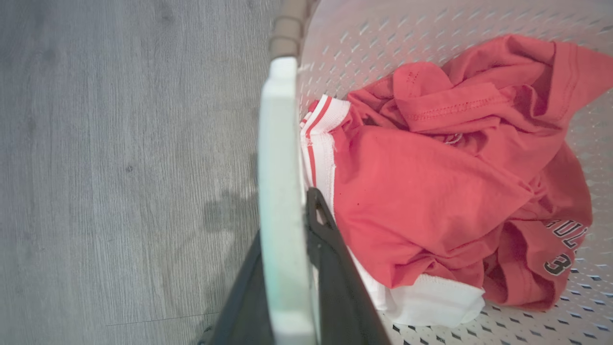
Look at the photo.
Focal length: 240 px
Looking at this photo, what's the depth of the garment at (431, 182) in metres? 0.165 m
Say the depth of the point at (207, 187). Use metres. 0.359 m
Estimate the distance between the camera and the point at (435, 153). Use metres. 0.165 m
So how far away from us is the point at (125, 320) in this picture in metres? 0.339 m
